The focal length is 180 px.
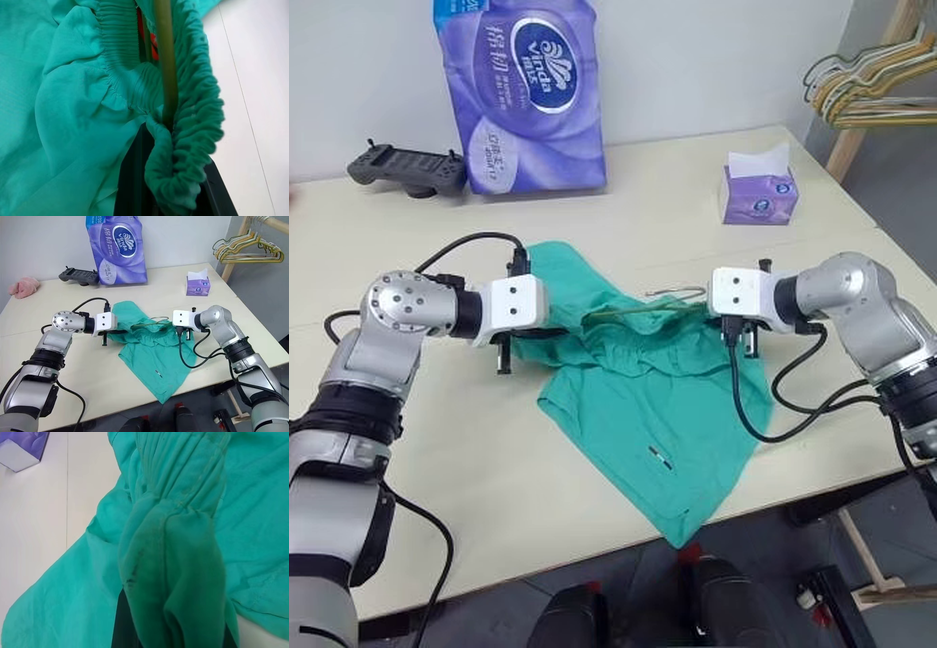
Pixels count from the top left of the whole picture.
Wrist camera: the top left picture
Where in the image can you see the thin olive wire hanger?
(164,58)

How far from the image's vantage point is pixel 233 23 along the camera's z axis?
219 millimetres

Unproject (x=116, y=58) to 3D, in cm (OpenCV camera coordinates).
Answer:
(-1.7, -3.3, 11.6)

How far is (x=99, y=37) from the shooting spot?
115 millimetres

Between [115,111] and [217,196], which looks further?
[115,111]

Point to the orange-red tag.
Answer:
(154, 47)

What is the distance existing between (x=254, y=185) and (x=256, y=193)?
1.1 cm

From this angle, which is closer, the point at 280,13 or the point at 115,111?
the point at 115,111

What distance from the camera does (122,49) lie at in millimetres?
116

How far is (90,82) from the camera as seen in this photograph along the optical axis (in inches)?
4.23

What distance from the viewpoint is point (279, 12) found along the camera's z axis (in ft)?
0.947

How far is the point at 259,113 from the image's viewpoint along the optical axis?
229mm

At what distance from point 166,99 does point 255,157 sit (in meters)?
0.207

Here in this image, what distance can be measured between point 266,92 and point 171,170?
24.6cm

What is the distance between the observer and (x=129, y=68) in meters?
0.116

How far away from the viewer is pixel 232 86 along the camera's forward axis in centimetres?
20.7

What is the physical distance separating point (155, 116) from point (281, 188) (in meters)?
0.266

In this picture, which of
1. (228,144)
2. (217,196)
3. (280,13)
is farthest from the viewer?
(280,13)

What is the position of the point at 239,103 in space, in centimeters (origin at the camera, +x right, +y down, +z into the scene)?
(11.4, -0.6, 21.1)
